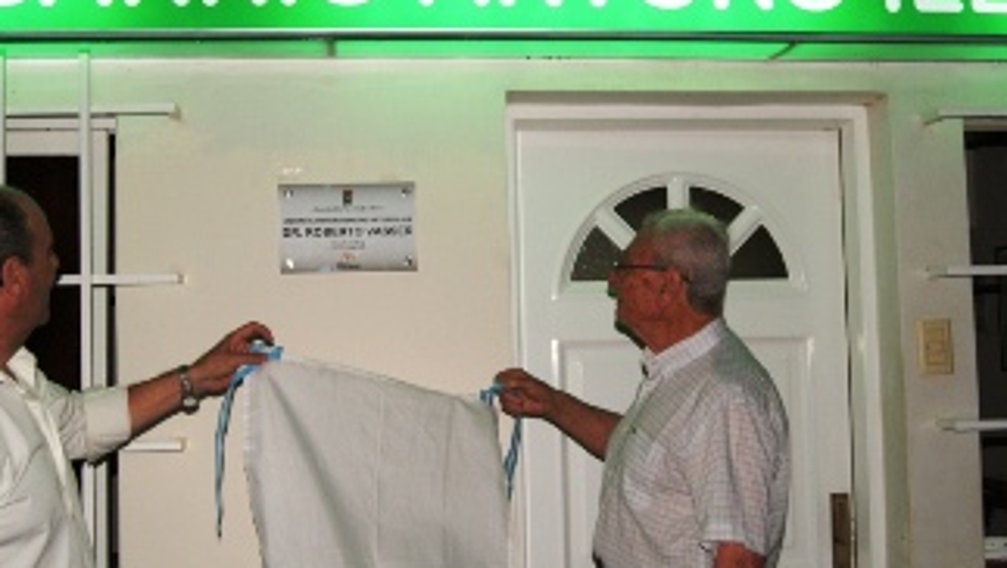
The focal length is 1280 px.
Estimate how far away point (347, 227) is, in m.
2.861
